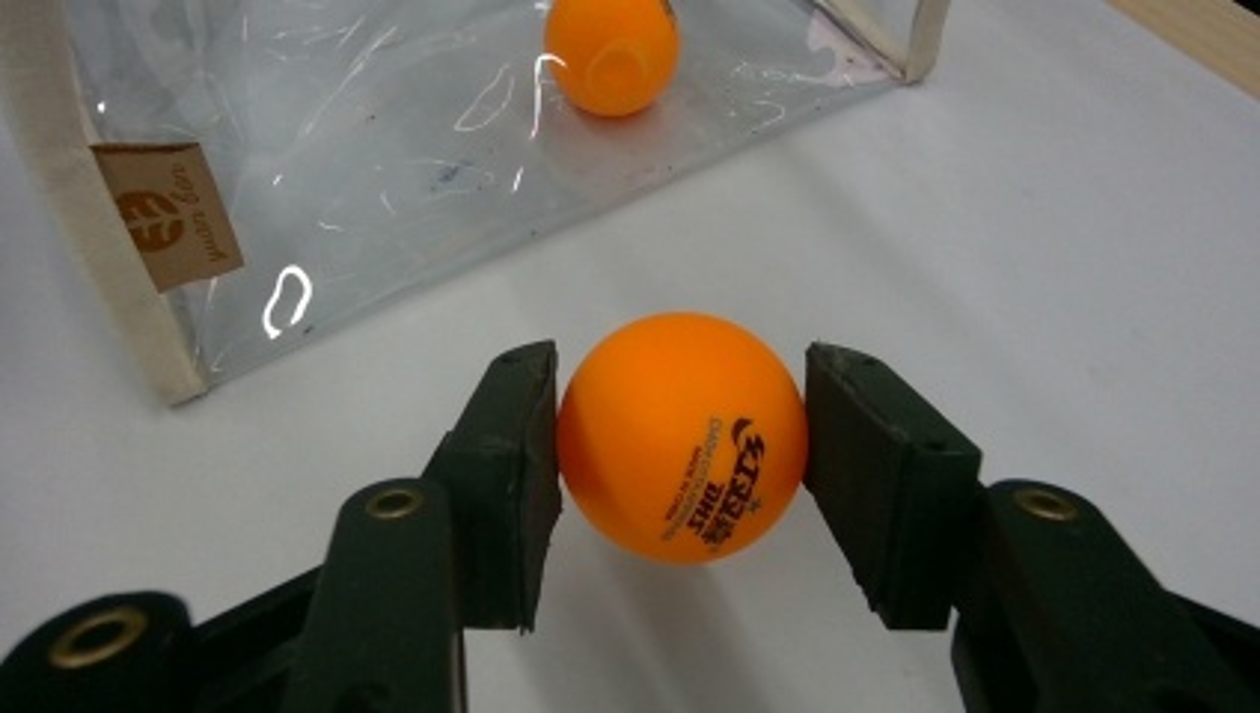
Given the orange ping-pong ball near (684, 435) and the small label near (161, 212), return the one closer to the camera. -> The orange ping-pong ball.
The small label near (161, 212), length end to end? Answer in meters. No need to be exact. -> It's about 0.03 meters long.
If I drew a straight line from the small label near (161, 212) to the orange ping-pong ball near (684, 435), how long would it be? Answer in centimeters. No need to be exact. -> Roughly 12 centimeters in a straight line.
